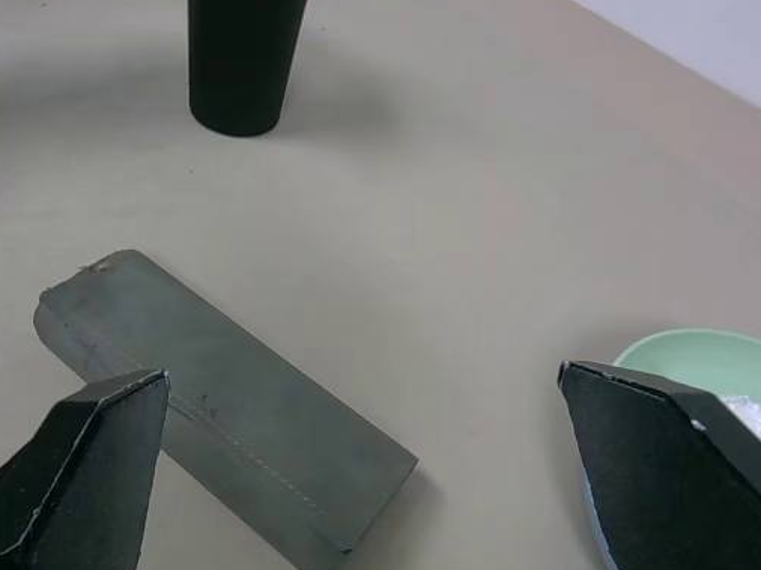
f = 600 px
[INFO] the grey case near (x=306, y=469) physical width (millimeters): 54
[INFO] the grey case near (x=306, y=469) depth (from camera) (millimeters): 200
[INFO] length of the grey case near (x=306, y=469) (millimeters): 150
